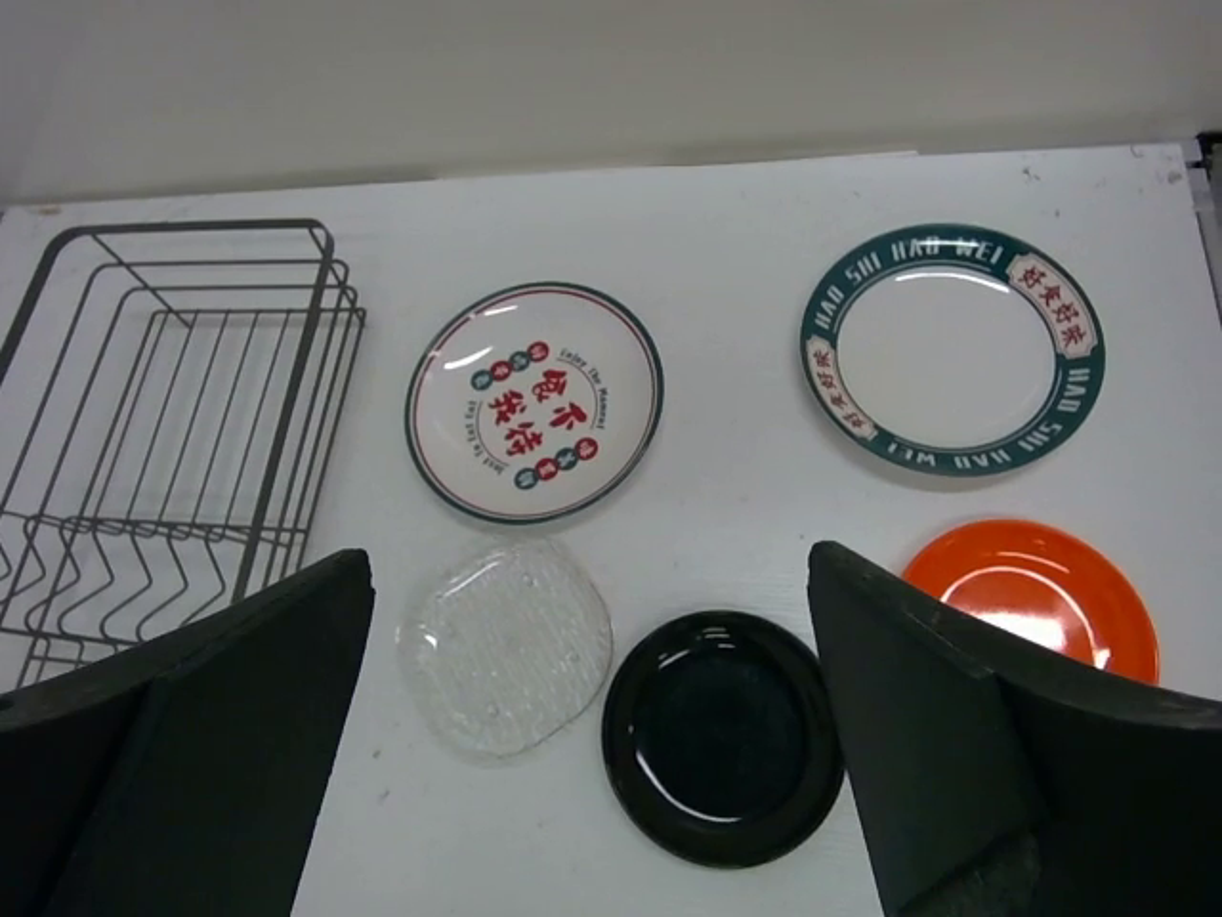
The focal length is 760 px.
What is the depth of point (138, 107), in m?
0.642
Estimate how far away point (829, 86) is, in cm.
55.5
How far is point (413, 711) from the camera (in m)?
0.515
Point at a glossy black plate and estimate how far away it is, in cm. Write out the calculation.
Position in the image: (718, 734)
Edges: (687, 616), (749, 864)
Size in the image = sqrt((749 - 687)^2 + (864 - 616)^2) = 256 px
Actual size: about 14.8 cm
Distance = focal length * actual size / size in the image = 760 * 14.8 / 256 = 43.9 cm
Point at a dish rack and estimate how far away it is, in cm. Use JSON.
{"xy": [180, 354], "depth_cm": 66.1}
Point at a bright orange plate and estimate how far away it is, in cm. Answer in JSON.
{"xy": [1024, 577], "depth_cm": 47.2}
